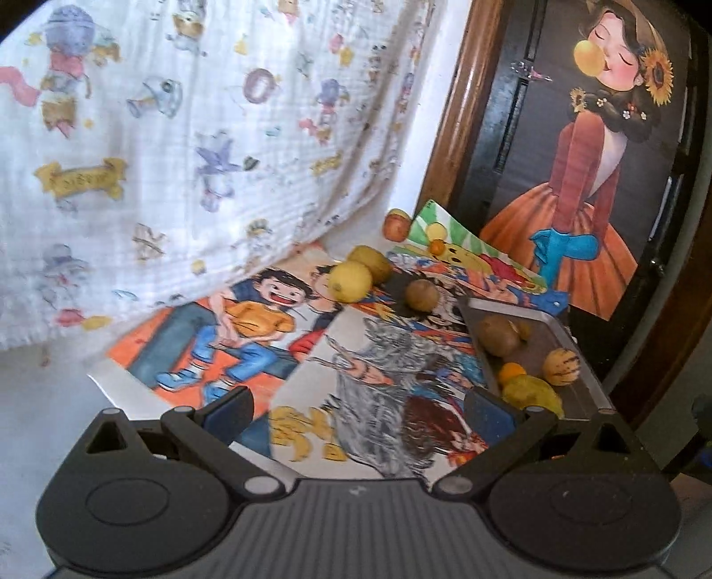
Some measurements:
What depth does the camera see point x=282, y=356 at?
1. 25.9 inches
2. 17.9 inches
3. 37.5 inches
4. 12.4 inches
4
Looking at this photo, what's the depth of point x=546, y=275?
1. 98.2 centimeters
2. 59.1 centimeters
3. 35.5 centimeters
1
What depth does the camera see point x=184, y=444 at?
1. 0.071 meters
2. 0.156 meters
1
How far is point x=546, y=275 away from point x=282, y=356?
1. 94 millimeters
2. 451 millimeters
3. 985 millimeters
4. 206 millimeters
3
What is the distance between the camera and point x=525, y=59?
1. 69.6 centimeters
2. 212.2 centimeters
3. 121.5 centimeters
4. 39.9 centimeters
1
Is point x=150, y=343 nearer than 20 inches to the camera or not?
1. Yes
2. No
1
